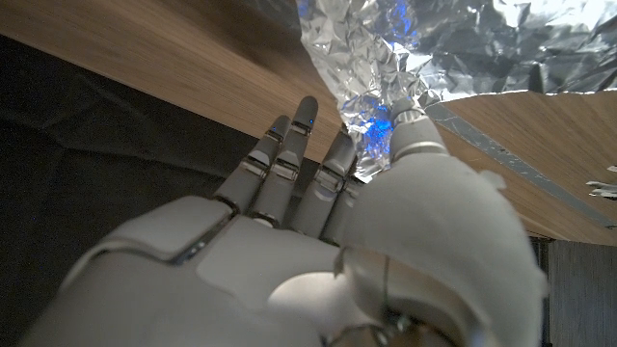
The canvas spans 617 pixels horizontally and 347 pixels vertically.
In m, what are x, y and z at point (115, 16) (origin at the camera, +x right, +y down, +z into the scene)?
(-0.167, -0.128, 0.181)

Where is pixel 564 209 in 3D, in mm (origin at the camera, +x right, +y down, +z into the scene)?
(404, 42, 344)

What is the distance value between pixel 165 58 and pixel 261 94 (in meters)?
0.10

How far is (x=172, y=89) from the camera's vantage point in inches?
11.13

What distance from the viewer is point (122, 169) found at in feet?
1.02

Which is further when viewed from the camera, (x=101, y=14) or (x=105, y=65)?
(x=105, y=65)

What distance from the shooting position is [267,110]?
0.27 m

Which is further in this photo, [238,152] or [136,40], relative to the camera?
[238,152]

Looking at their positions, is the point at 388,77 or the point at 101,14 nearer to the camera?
the point at 388,77

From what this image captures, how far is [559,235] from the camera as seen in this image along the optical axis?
515 mm

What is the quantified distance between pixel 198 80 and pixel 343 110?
210mm

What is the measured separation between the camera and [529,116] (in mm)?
172

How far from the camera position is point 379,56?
10.8 centimetres

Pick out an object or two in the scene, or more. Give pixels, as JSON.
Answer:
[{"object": "foil", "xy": [452, 40]}]

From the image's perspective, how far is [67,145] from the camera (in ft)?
0.96

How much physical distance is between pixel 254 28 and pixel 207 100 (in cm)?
16.6

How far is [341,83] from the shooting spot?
0.11 m

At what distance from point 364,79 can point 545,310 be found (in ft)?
3.15
